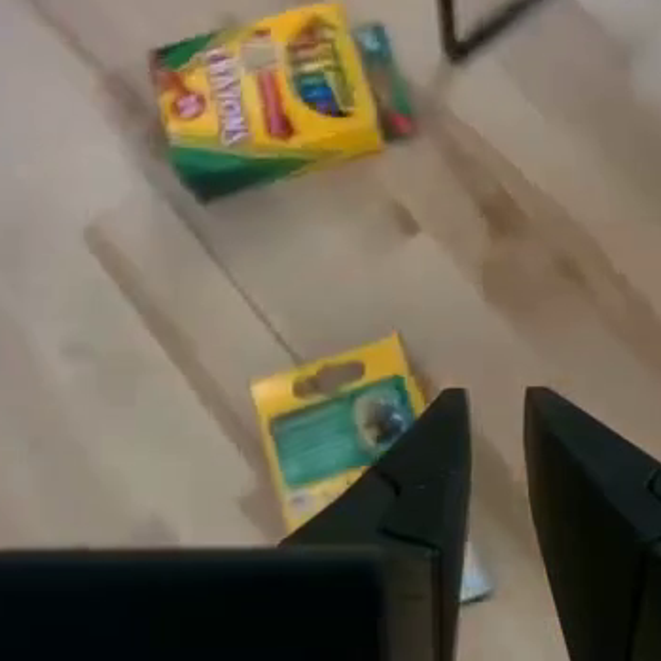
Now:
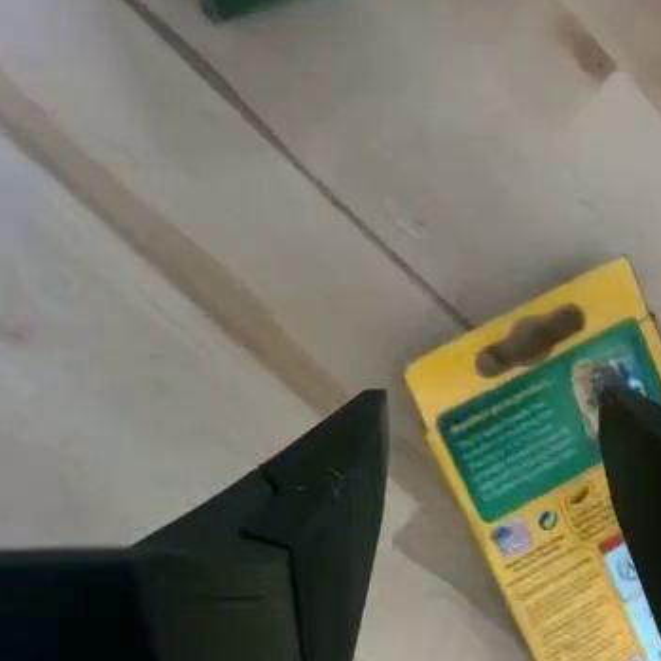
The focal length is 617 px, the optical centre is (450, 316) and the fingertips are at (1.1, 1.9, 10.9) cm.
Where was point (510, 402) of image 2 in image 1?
[315, 416]
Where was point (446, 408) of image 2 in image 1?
[275, 413]
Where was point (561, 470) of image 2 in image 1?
[339, 465]
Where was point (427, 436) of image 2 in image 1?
[261, 429]
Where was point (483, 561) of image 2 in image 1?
[282, 518]
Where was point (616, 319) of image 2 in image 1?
[386, 373]
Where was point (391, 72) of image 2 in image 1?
[289, 231]
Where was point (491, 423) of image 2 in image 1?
[302, 427]
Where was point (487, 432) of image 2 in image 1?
[298, 433]
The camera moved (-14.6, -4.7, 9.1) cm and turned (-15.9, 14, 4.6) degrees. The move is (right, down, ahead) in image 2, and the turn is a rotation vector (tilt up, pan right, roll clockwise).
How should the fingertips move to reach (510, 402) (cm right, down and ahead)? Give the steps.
In image 1: (315, 416)
Lens distortion: small
With the camera's turn undone = (315, 416) rotated by (15.9, -14, -4.6) degrees = (148, 262)
Parallax in x = 148 - 510 = -362 px
Pixels from centre = 148 - 450 = -302 px
Depth = (focal length × move right - pixels from centre × move ahead) / parallax = (617 × (-14.6) - (-302) × 9.1) / (-362) = (-9008.2 - (-2748.2)) / (-362) = -6260 / (-362) = 17.3 cm
Right of the camera = (x - centre x) × depth / focal length = (510 - 450) × 17.3 / 617 = 1.7 cm
Down from the camera = (y - centre y) × depth / focal length = (402 - 316) × 17.3 / 617 = 2.4 cm
From the fingertips = (right, down, depth) - fingertips = (1.7, 2.4, 17.3) - (1.1, 1.9, 10.9) = (0.6, 0.5, 6.4) cm
Would closing now pinch that exact spot? no
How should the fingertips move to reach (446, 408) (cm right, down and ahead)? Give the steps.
In image 1: (275, 413)
Lens distortion: small
With the camera's turn undone = (275, 413) rotated by (15.9, -14, -4.6) degrees = (100, 263)
Parallax in x = 100 - 446 = -346 px
Pixels from centre = 100 - 450 = -350 px
Depth = (focal length × move right - pixels from centre × move ahead) / parallax = (617 × (-14.6) - (-350) × 9.1) / (-346) = (-9008.2 - (-3185)) / (-346) = -5823.2 / (-346) = 16.8 cm
Right of the camera = (x - centre x) × depth / focal length = (446 - 450) × 16.8 / 617 = -0.1 cm
Down from the camera = (y - centre y) × depth / focal length = (408 - 316) × 16.8 / 617 = 2.5 cm
From the fingertips = (right, down, depth) - fingertips = (-0.1, 2.5, 16.8) - (1.1, 1.9, 10.9) = (-1.2, 0.6, 5.9) cm
Would closing now pinch that exact spot? no
